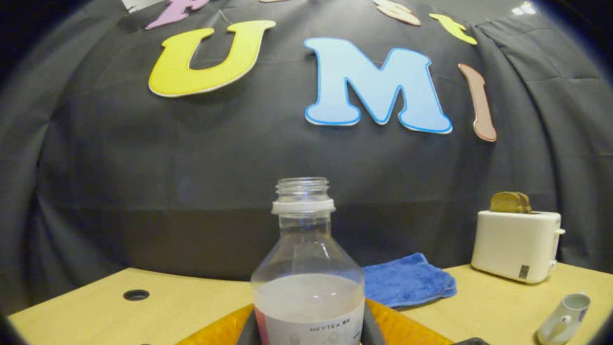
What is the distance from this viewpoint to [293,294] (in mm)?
83

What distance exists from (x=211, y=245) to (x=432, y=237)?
468mm

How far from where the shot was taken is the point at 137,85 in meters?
0.403

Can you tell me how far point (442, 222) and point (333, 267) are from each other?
0.455 metres

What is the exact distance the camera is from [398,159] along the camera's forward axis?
44.4 centimetres

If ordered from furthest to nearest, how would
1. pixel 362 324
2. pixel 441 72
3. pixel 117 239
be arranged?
pixel 441 72, pixel 117 239, pixel 362 324

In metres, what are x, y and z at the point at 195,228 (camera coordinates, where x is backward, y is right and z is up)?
(-0.384, -0.215, -0.117)

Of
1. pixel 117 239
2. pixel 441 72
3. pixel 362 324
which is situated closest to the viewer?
pixel 362 324

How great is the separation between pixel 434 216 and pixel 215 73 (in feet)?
1.956

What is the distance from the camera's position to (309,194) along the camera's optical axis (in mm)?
106

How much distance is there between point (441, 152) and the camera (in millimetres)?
464

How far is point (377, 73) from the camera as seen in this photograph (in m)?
0.471

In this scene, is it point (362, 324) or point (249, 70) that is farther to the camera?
point (249, 70)

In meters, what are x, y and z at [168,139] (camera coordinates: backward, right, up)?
(-0.399, -0.281, 0.087)

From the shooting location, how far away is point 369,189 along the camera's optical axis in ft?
1.400

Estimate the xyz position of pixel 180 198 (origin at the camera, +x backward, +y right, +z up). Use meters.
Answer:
(-0.386, -0.245, -0.050)

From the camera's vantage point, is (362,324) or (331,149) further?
(331,149)

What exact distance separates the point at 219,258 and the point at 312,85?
438 mm

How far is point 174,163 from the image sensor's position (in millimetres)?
393

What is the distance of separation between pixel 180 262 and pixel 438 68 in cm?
85.1

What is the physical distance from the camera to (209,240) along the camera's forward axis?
385 mm

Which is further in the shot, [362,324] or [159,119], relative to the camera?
[159,119]

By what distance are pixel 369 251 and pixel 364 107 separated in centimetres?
33.8
